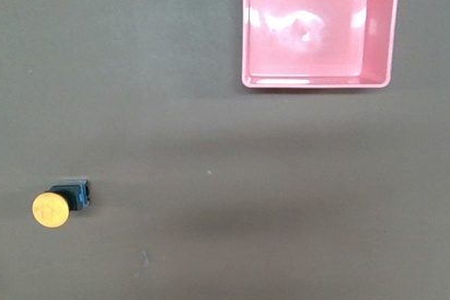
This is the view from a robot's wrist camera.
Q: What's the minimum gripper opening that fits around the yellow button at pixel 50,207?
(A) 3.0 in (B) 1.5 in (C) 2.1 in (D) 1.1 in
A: B
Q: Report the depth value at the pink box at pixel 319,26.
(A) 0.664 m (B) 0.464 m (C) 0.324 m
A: B
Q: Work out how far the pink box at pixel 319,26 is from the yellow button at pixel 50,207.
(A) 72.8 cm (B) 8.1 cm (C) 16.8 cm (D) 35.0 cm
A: D
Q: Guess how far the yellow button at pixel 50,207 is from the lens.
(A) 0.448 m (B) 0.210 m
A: A
